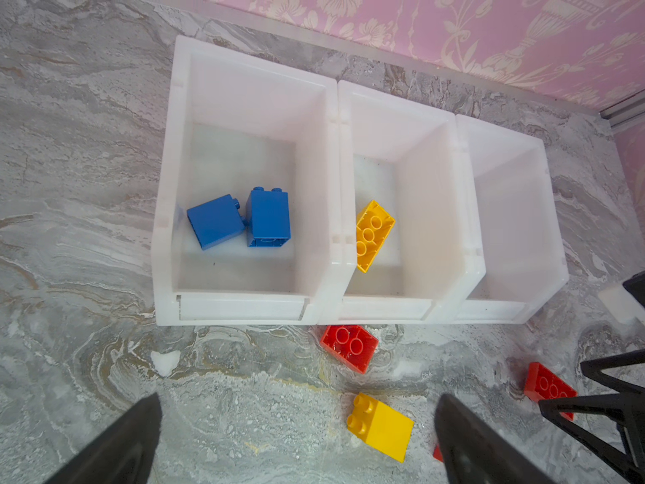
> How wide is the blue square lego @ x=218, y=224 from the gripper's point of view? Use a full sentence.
A grasp on the blue square lego @ x=218, y=224 requires a jaw opening of about 3.8 cm.
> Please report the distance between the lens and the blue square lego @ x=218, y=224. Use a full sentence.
The camera sees the blue square lego @ x=218, y=224 at a depth of 23.7 cm.
